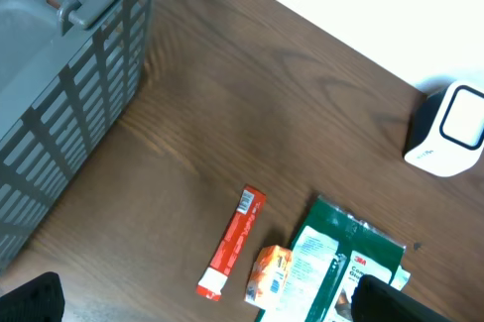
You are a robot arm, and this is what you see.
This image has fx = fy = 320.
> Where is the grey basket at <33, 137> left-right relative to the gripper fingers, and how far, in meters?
0.12m left
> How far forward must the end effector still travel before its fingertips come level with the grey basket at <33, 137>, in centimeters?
around 14cm
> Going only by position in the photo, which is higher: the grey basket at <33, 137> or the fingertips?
the grey basket at <33, 137>
